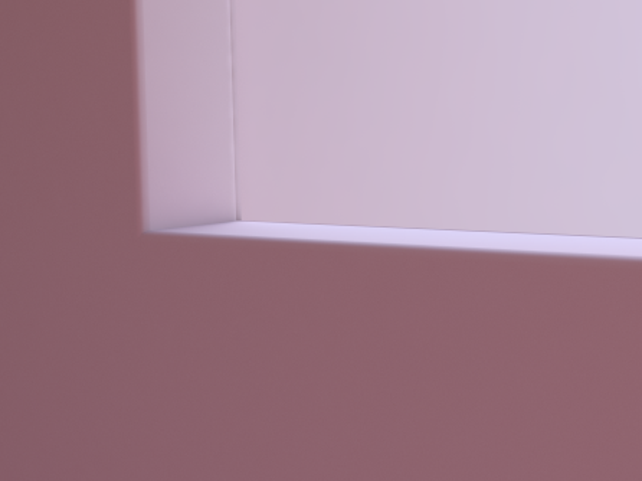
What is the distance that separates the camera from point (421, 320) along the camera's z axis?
1.89 meters

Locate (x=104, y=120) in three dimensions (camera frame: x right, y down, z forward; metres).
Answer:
(-0.42, -0.23, 2.46)

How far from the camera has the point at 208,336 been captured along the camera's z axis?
7.42 ft

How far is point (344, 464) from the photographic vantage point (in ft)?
6.66

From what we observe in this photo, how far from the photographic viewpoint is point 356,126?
2.87 metres

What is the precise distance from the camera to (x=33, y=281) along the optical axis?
106 inches

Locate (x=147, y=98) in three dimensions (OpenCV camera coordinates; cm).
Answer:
(-33, -27, 239)

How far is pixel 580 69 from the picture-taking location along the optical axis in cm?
343

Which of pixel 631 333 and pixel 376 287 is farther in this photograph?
pixel 376 287

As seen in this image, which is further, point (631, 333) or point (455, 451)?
point (455, 451)

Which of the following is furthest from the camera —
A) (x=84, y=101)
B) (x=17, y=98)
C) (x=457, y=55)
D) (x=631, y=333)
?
(x=457, y=55)

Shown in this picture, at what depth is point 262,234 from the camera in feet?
7.31

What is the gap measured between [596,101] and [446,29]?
61 cm

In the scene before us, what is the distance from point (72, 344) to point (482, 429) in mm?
1069

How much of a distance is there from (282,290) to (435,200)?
1.03m

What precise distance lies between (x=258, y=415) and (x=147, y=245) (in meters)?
0.41

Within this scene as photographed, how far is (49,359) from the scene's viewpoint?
2668 millimetres

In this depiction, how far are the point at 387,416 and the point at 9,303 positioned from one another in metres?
1.15

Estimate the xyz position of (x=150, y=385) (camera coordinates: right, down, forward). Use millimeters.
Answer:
(-322, 272, 2402)

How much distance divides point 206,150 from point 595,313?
104 cm

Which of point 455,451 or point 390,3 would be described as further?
point 390,3

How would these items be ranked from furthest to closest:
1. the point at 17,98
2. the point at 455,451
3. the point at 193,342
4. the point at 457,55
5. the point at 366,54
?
the point at 457,55 > the point at 366,54 > the point at 17,98 > the point at 193,342 > the point at 455,451

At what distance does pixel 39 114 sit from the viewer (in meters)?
2.63
